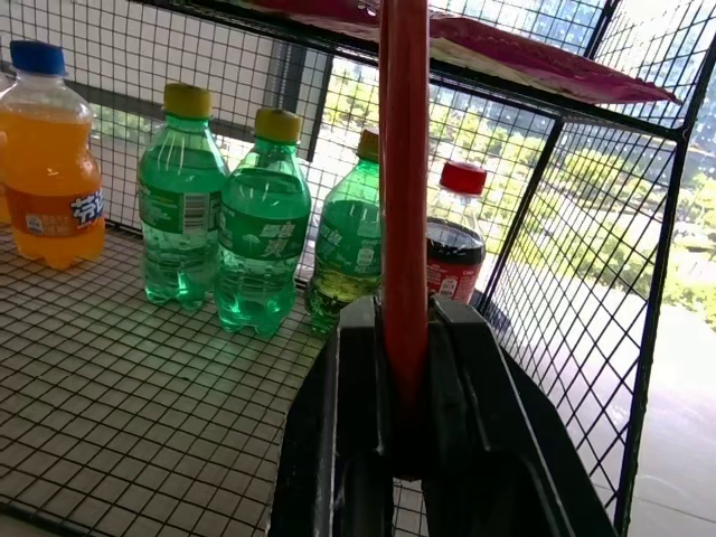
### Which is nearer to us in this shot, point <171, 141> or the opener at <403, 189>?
opener at <403, 189>

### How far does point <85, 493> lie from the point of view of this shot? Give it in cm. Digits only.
20

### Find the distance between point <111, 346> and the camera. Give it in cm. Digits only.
29

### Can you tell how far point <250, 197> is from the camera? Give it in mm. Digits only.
291

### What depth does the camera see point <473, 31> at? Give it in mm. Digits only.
152

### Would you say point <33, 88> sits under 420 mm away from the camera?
Yep

